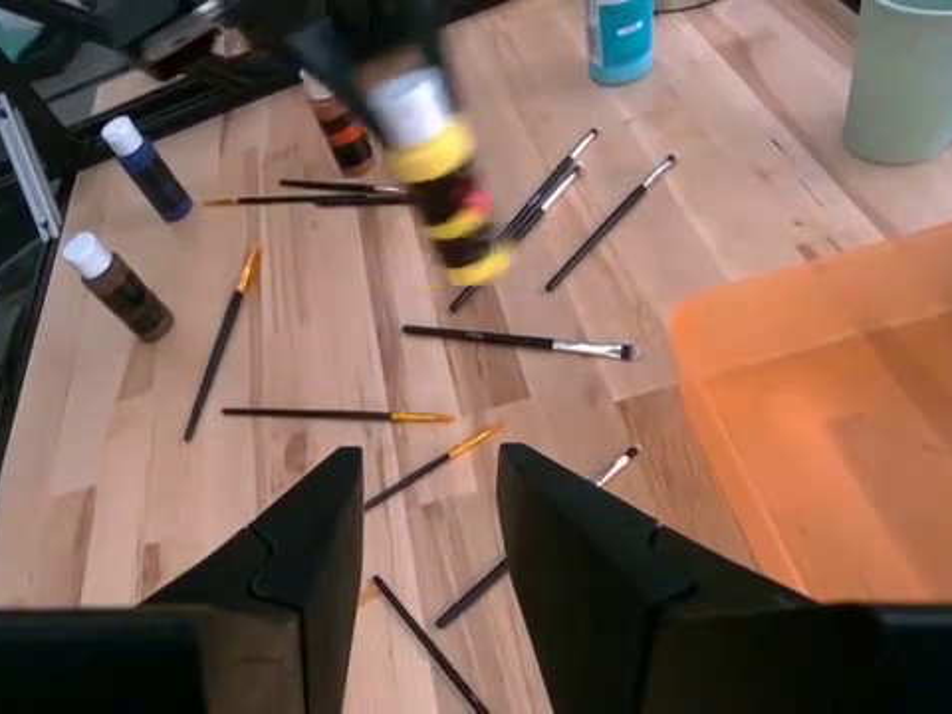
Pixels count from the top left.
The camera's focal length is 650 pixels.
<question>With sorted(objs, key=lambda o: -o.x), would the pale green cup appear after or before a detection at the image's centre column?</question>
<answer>before</answer>
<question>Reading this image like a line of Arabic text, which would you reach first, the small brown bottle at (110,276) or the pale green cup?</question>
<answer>the pale green cup</answer>
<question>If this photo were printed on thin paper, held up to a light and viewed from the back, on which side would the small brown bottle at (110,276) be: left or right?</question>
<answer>right</answer>
